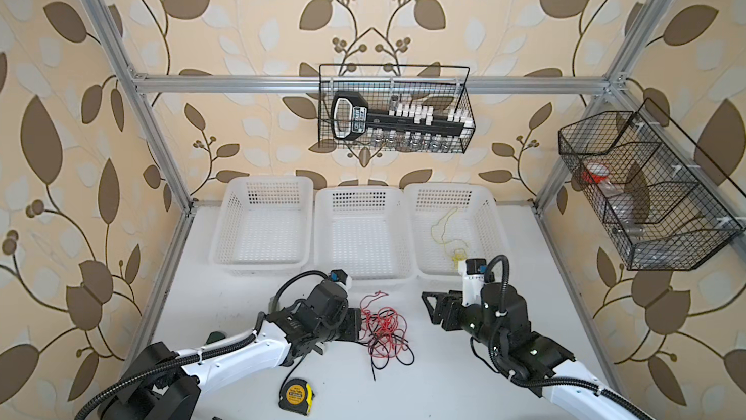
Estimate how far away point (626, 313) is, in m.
0.896
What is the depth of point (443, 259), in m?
1.076
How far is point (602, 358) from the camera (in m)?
0.940
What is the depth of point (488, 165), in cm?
112.7
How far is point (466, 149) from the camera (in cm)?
89.6
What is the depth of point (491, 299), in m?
0.607
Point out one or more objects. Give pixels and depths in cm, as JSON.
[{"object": "yellow black tape measure", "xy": [296, 396], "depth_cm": 81.6}, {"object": "side black wire basket", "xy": [665, 206], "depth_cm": 73.7}, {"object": "black socket tool set", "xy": [412, 125], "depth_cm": 83.7}, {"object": "red white item in basket", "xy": [597, 172], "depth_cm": 81.9}, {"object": "back black wire basket", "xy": [391, 109], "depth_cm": 83.1}]
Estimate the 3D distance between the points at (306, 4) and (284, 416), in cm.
89.9
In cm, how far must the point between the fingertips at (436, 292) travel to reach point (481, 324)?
17.6
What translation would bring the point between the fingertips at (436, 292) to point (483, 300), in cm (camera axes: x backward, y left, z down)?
20.1, -2.4, -1.4
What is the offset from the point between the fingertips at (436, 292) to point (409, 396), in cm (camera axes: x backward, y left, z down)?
-3.3, 5.4, 24.0
